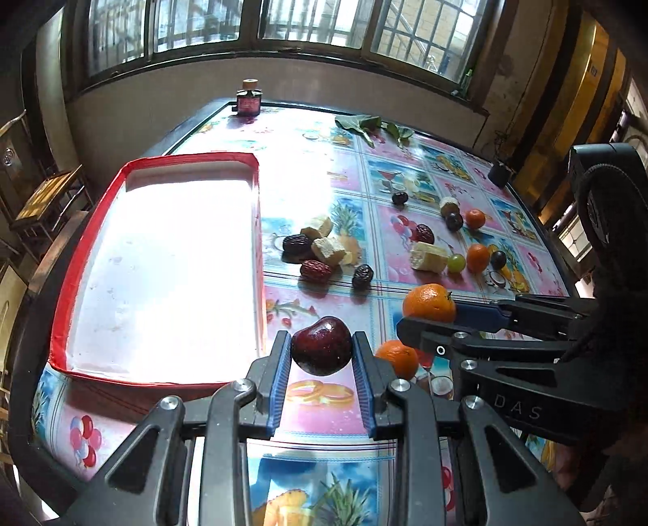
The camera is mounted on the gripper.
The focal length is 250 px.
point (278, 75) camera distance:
94 centimeters
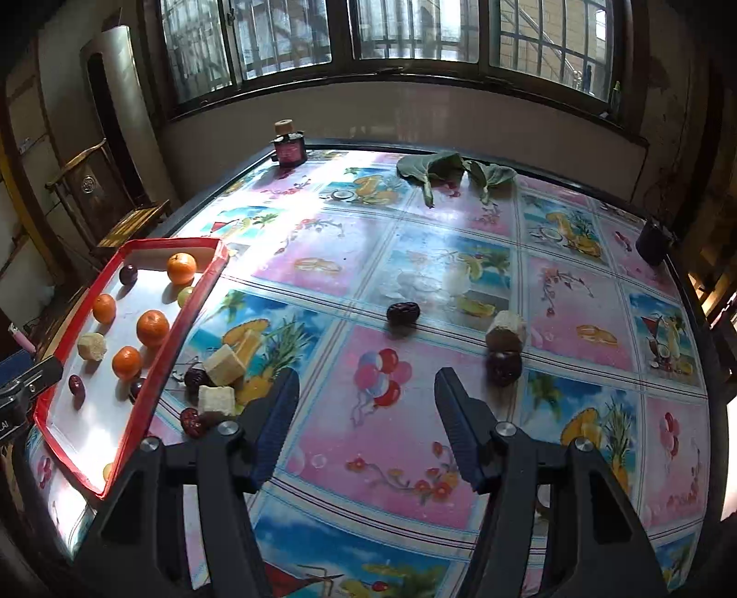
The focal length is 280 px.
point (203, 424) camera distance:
17 centimeters
